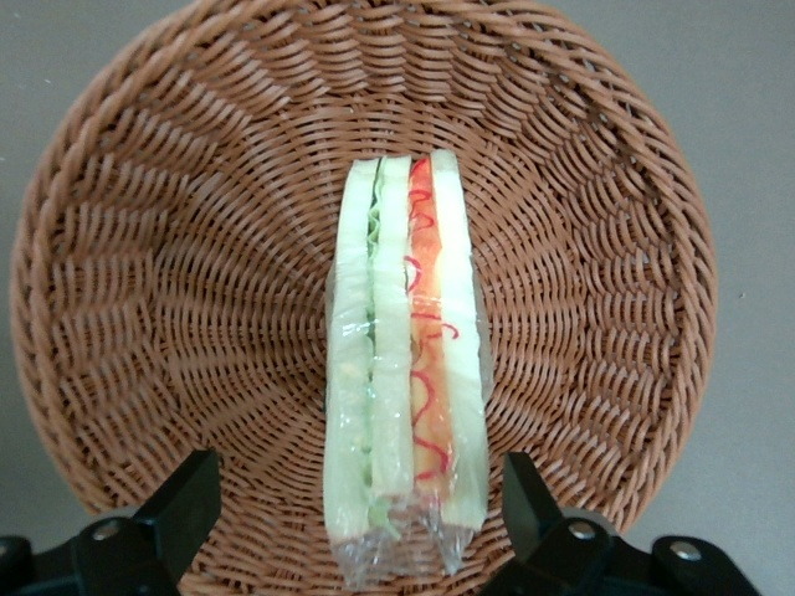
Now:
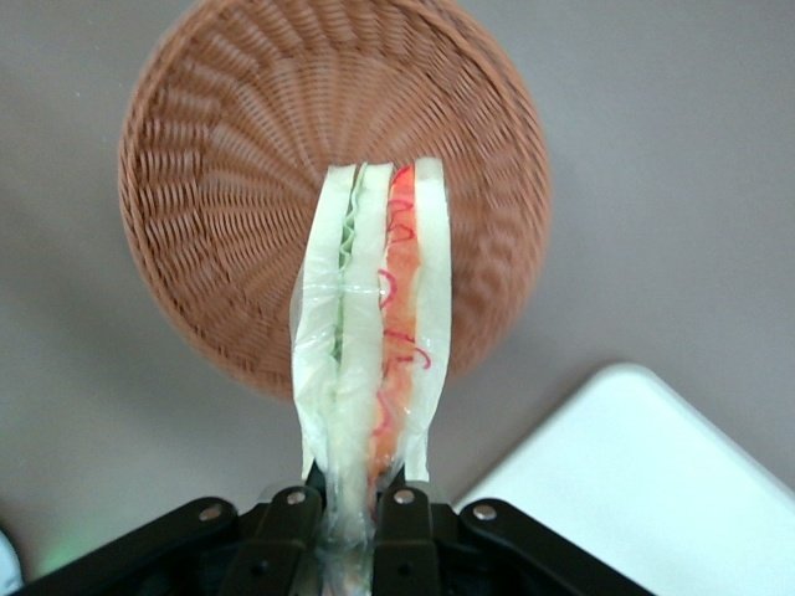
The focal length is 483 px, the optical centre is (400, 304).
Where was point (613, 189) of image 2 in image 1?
[731, 349]
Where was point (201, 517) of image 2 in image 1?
on the gripper
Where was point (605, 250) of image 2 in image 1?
[707, 423]
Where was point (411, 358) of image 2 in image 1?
moved
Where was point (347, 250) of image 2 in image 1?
moved
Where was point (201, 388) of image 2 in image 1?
hidden
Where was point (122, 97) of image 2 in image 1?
[46, 99]
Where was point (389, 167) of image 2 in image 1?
moved
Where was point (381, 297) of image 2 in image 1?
moved
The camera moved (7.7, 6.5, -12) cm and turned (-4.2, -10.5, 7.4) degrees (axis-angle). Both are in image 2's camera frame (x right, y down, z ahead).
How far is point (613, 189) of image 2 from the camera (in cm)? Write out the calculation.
In image 1: (731, 349)
Lens distortion: small
With the camera's turn undone = (731, 349) rotated by (4.2, 10.5, -7.4) degrees = (882, 262)
Parallax in x = 882 - 613 = 269 px
Pixels from centre = 882 - 400 = 482 px
Depth = (focal length · move right - pixels from centre · move ahead) / parallax = (483 · 7.7 - 482 · (-12)) / 269 = (3719.1 - (-5784)) / 269 = 9503.1 / 269 = 35.3 cm
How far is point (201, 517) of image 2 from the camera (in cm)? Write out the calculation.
In image 1: it moves with the camera, so can't triangulate
Depth by eye ≈ 10.6 cm
